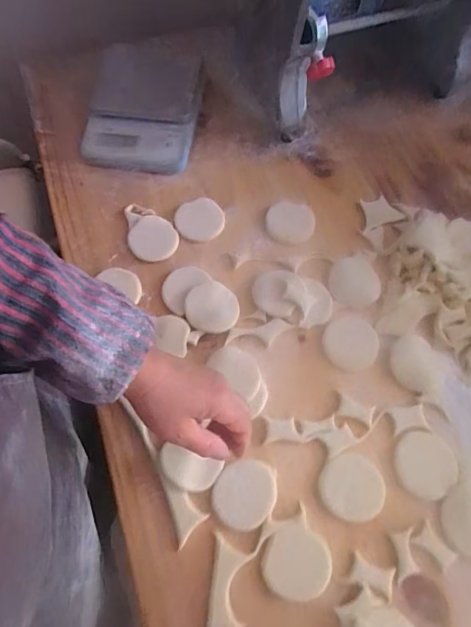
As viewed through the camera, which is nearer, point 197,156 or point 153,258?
point 153,258

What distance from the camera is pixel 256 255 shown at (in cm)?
60.2

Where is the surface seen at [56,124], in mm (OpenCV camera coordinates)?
(-286, -303, 695)

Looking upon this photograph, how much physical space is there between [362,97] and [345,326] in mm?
436

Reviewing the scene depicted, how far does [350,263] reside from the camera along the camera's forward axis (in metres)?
0.596

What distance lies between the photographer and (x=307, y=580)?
0.443 m

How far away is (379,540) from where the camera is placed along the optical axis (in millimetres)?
460

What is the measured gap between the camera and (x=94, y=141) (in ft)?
2.130

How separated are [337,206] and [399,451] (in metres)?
0.350

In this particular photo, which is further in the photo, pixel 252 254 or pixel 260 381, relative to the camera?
pixel 252 254

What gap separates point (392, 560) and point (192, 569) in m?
0.207

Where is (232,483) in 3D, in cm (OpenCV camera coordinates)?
(-0.4, 18.6, 47.5)

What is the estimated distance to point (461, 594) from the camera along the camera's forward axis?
0.443m

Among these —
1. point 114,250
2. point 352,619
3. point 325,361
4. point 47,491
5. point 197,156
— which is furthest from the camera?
point 197,156

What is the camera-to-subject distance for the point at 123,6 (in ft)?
2.863

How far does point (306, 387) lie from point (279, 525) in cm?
15.6

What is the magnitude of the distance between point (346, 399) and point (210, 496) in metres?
0.193

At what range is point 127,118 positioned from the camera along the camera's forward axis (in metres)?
0.655

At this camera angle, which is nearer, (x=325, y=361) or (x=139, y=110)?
(x=325, y=361)

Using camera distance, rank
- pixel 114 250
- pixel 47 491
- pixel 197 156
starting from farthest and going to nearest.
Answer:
pixel 197 156, pixel 114 250, pixel 47 491

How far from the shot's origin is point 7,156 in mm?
757

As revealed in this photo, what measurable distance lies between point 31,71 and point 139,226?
15.17 inches

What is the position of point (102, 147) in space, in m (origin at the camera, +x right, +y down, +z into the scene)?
(-0.198, -0.247, 0.648)
